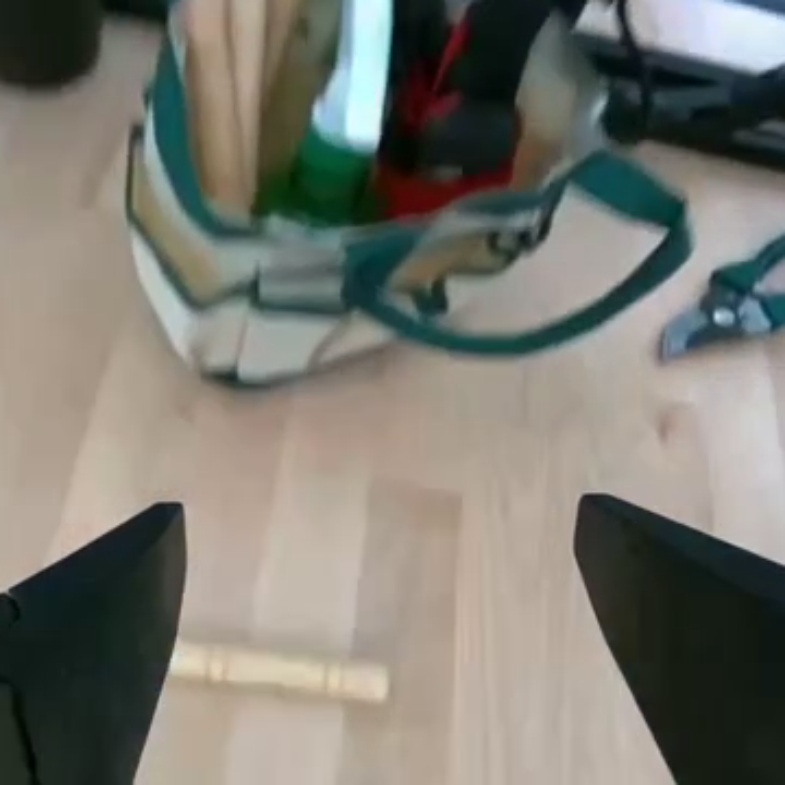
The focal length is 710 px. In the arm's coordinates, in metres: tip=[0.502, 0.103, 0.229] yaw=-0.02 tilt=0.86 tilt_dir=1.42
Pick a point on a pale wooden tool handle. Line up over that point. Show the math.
Pale wooden tool handle: at (341, 679)
Spot straight below the gripper: (258, 691)
Offset right in the image ≈ 0.036 m
Offset up in the image ≈ 0.006 m
Image right, in the arm's axes = (cos(yaw), sin(yaw)) = (cos(-0.02), sin(-0.02)) = (1.000, -0.020)
Image up, in the arm's axes = (-sin(yaw), cos(yaw)) = (0.020, 1.000)
Move = offset right * image right + offset up * image up = 0.036 * (1.000, -0.020) + 0.006 * (0.020, 1.000) = (0.036, 0.005) m
New position = tip + move = (0.502, 0.103) + (0.036, 0.005) = (0.538, 0.108) m
Distance to move = sqrt(0.036^2 + 0.005^2) = 0.036 m
Lined up already (within 0.02 m)? 0.036 >= 0.02, so no
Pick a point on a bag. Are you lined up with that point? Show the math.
Bag: at (284, 295)
Spot straight below the gripper: (258, 691)
Offset right in the image ≈ -0.004 m
Offset up in the image ≈ 0.131 m
Image right, in the arm's axes = (cos(yaw), sin(yaw)) = (cos(-0.02), sin(-0.02)) = (1.000, -0.020)
Image up, in the arm's axes = (-sin(yaw), cos(yaw)) = (0.020, 1.000)
Move = offset right * image right + offset up * image up = -0.004 * (1.000, -0.020) + 0.131 * (0.020, 1.000) = (-0.001, 0.131) m
New position = tip + move = (0.502, 0.103) + (-0.001, 0.131) = (0.501, 0.234) m
Distance to move = sqrt((-0.001)^2 + 0.131^2) = 0.131 m
Lined up (within 0.02 m)? 0.131 >= 0.02, so no
